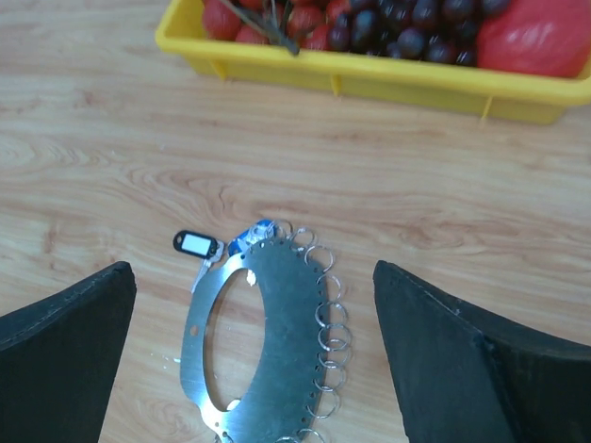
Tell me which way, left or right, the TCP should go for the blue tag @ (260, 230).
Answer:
right
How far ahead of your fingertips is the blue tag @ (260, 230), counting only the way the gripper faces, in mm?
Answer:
143 mm
